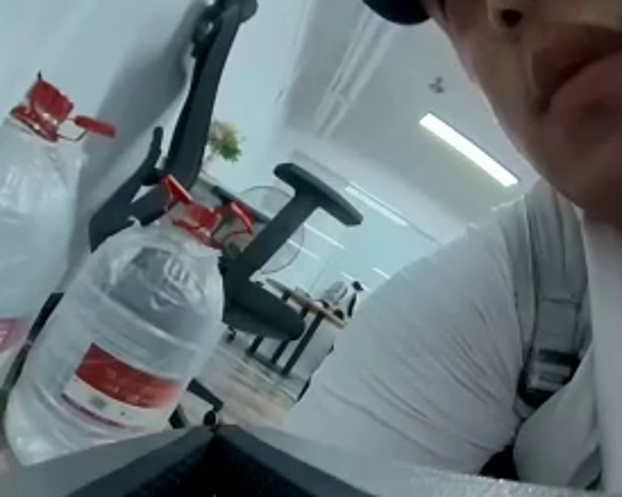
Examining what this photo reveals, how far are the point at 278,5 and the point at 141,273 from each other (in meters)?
1.702

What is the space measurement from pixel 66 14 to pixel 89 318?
38.1 centimetres

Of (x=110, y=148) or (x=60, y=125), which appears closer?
(x=60, y=125)

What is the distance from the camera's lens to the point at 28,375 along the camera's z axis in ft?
1.272

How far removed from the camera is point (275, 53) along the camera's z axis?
197.7cm

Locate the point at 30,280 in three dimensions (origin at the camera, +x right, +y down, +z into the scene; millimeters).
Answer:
(-331, 40, 319)

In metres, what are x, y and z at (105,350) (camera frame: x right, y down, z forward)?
(-0.276, 0.145, 0.402)

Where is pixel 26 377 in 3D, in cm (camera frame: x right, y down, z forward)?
(-42.5, 20.7, 38.8)

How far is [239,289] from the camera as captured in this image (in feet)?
2.448

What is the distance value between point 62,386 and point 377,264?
4.205 m

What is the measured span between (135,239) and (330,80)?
3739 millimetres

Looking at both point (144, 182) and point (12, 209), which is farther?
point (144, 182)

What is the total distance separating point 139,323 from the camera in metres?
0.423

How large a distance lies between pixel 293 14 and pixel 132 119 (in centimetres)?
159.6

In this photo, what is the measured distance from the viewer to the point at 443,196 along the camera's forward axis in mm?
4681

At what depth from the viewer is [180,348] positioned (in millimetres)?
469

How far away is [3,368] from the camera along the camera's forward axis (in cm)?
32.4

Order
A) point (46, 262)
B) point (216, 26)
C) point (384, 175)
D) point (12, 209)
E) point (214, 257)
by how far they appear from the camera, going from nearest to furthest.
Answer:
point (12, 209) → point (46, 262) → point (214, 257) → point (216, 26) → point (384, 175)

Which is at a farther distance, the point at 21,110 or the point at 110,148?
the point at 110,148

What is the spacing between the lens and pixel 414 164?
4.599 metres

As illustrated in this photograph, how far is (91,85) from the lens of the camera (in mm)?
613

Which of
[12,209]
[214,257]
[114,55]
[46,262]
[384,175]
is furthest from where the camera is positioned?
[384,175]

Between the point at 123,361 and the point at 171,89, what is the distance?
90.6cm
